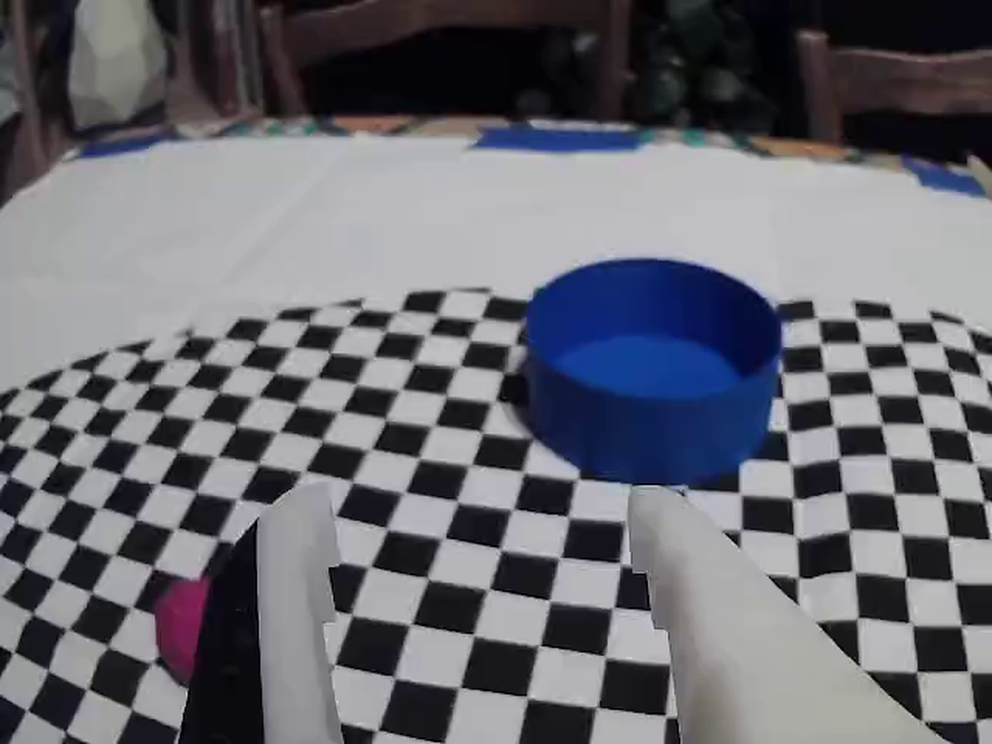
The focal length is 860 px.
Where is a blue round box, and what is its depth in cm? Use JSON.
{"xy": [653, 371], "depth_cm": 36.8}
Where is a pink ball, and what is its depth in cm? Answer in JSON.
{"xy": [180, 605], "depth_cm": 21.6}
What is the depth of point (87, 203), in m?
0.546
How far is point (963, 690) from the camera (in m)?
0.220
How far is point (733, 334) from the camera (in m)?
0.365
